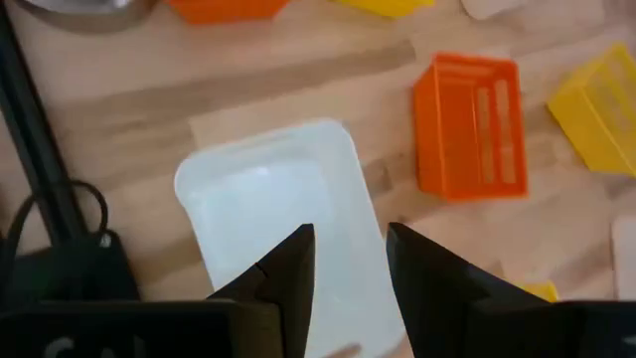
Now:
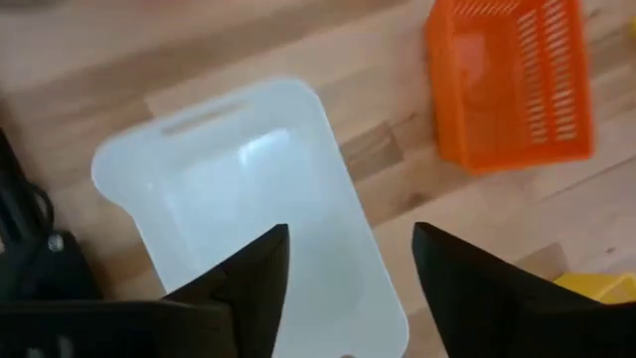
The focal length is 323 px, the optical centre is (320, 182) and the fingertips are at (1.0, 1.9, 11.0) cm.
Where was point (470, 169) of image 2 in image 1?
[446, 198]
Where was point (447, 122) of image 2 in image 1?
[431, 161]
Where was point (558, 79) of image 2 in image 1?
[504, 136]
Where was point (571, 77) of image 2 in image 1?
[512, 135]
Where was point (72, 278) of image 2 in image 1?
[114, 276]
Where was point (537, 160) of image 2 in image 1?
[492, 195]
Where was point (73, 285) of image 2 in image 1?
[117, 280]
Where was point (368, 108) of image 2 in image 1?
[368, 146]
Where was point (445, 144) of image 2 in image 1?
[425, 179]
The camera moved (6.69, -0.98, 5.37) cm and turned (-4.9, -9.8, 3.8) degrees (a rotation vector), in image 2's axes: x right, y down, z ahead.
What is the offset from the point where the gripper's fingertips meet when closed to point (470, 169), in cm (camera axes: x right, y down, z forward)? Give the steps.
In image 1: (446, 198)
Lens distortion: small
With the camera's turn undone = (446, 198) rotated by (4.9, 9.8, -3.8) degrees = (515, 159)
Disparity in x = 515 − 470 = 45 px
Pixels from centre = 515 − 320 = 195 px
Depth = (focal length × move right − pixels from centre × move ahead) ÷ disparity = (323 × 6.69 − 195 × 5.37) ÷ 45 = (2160.87 − 1047.15) ÷ 45 = 1113.72 ÷ 45 = 24.7 cm
Right of the camera = (x − centre x) × depth ÷ focal length = (470 − 320) × 24.7 ÷ 323 = 11.5 cm
Down from the camera = (y − centre y) × depth ÷ focal length = (169 − 182) × 24.7 ÷ 323 = -1.0 cm
From the fingertips = (right, down, depth) − fingertips = (11.5, -1.0, 24.7) − (1.0, 1.9, 11.0) = (10.5, -2.9, 13.7) cm
Would the fingertips close on that exact spot? no
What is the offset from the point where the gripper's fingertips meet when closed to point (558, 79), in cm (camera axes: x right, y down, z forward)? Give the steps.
In image 1: (504, 136)
Lens distortion: small
With the camera's turn undone = (504, 136) rotated by (4.9, 9.8, -3.8) degrees = (585, 84)
Disparity in x = 585 − 558 = 27 px
Pixels from centre = 585 − 320 = 265 px
Depth = (focal length × move right − pixels from centre × move ahead) ÷ disparity = (323 × 6.69 − 265 × 5.37) ÷ 27 = (2160.87 − 1423.05) ÷ 27 = 737.82 ÷ 27 = 27.3 cm
Right of the camera ≈ 20.4 cm
Down from the camera ≈ -8.9 cm
From the fingertips = (right, down, depth) − fingertips = (20.4, -8.9, 27.3) − (1.0, 1.9, 11.0) = (19.4, -10.8, 16.3) cm
Would the fingertips close on that exact spot? no
